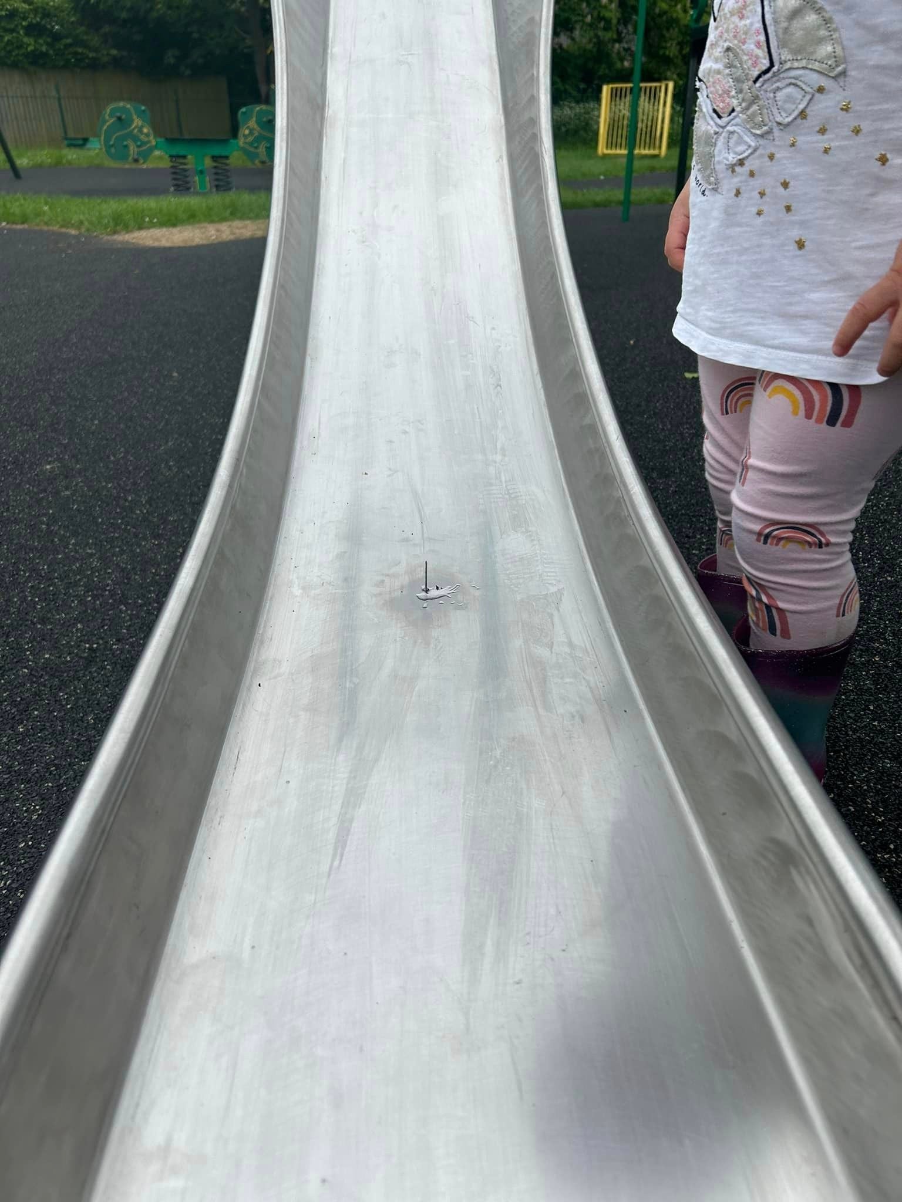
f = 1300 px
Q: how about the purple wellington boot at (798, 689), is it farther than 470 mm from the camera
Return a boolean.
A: True
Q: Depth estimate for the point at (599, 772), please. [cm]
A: ~113.7 cm
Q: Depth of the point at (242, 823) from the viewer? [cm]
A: ~109.5 cm
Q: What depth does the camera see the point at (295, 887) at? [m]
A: ~1.036 m
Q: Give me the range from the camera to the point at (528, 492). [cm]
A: ~153.0 cm
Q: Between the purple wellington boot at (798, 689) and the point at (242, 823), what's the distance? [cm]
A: ~50.1 cm
